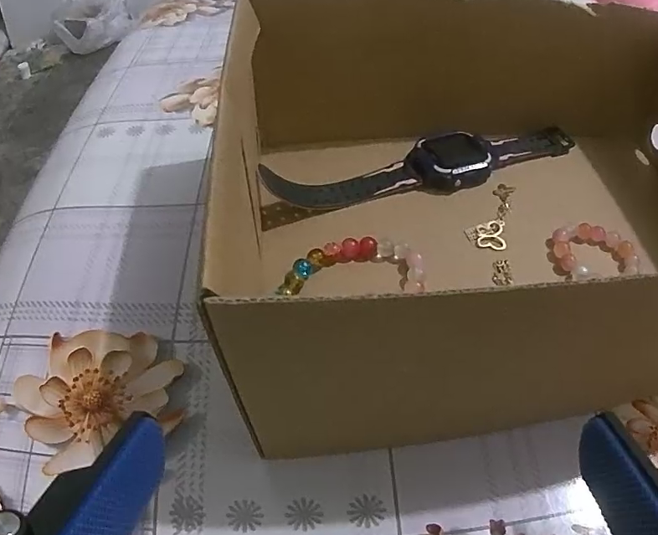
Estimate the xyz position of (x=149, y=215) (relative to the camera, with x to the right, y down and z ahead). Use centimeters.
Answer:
(-11.1, -3.2, 30.5)

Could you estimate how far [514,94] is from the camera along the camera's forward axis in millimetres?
329

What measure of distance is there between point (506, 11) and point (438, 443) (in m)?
0.26

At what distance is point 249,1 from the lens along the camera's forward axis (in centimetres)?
26.6

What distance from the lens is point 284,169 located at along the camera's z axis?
33.1cm

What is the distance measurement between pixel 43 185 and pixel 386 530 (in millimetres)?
312

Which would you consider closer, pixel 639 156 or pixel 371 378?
pixel 371 378

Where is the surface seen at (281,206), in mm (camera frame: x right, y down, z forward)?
(-28, -37, 307)

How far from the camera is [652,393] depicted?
21.4 cm

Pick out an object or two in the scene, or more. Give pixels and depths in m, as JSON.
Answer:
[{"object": "cardboard box", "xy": [534, 361], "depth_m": 0.160}, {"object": "watch", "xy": [434, 172], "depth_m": 0.307}, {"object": "floral tablecloth", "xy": [99, 235], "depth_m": 0.294}]

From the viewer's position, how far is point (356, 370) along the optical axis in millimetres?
151

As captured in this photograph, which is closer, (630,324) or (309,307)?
(309,307)

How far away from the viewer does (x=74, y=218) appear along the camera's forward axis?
30.4 cm

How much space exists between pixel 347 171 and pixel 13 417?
9.66 inches

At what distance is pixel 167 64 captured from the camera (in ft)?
1.44

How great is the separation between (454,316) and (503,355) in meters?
0.03

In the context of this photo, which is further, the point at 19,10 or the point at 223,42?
the point at 19,10

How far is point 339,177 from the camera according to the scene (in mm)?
326
